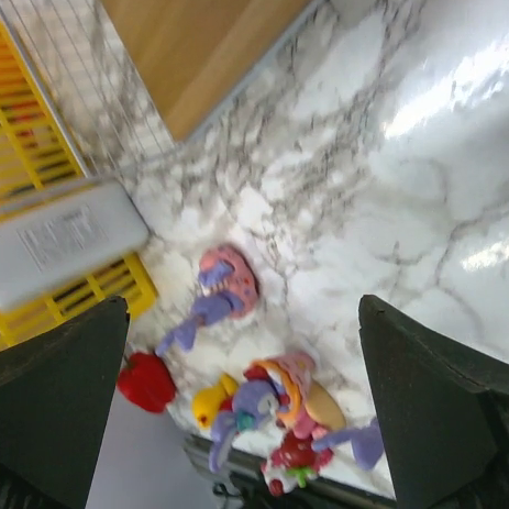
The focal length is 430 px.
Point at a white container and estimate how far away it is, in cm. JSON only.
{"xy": [25, 256], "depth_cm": 39.9}
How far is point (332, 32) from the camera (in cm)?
20.3
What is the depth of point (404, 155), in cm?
20.4
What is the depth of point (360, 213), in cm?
24.0
